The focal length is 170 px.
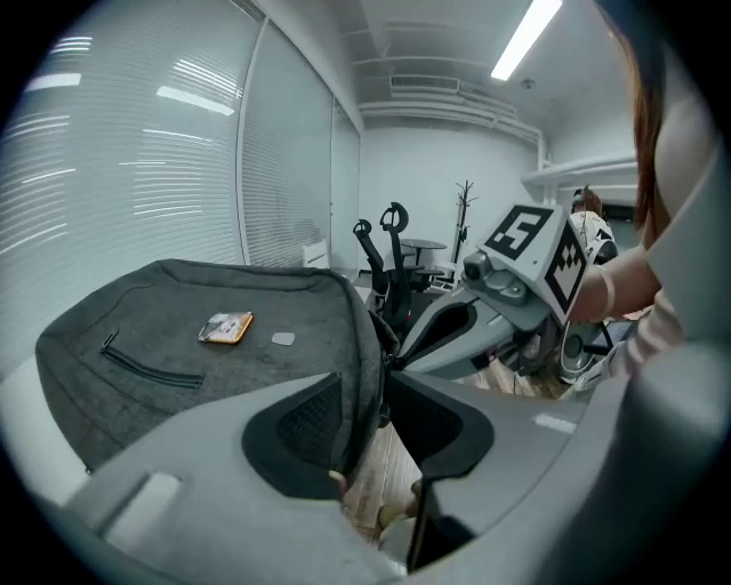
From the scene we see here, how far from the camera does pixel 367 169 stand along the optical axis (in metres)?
2.462

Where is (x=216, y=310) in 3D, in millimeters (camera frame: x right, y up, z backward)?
(-197, -27, -189)

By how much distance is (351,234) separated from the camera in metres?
2.462

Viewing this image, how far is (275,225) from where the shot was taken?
96.7 centimetres

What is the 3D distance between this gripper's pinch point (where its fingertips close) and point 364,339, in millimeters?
37

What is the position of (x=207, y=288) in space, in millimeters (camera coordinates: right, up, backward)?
(-254, 2, -223)

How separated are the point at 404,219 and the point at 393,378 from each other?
935 millimetres

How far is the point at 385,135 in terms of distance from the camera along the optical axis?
7.276 feet

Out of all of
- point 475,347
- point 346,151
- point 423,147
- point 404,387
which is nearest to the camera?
point 404,387

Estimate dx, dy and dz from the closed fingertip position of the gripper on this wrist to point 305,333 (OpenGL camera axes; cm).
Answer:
(-7.0, 0.7, -6.5)

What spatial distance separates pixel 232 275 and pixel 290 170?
110.5 cm

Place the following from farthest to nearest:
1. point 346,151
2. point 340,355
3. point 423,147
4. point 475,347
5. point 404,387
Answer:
1. point 423,147
2. point 346,151
3. point 340,355
4. point 475,347
5. point 404,387

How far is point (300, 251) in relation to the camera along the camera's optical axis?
1.289 m

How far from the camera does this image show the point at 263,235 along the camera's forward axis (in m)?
0.882

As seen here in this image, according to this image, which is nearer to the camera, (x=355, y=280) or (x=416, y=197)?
(x=416, y=197)

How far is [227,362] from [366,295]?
135.3cm

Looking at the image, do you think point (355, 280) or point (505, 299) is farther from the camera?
point (355, 280)

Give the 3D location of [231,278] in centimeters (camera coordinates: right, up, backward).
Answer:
(-22.1, 1.9, -24.7)

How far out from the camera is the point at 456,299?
164mm

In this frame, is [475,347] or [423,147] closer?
[475,347]

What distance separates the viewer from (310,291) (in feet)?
0.817

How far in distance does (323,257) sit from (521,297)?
1.505 metres

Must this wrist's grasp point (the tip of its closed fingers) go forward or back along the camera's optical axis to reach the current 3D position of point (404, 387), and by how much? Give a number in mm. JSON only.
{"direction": "back", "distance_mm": 20}

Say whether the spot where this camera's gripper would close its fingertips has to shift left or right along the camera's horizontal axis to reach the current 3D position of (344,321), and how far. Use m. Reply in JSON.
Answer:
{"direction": "left", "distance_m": 0.029}

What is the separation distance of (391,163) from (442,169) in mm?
824

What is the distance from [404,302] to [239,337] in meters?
0.983

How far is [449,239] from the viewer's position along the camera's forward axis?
265.4 centimetres
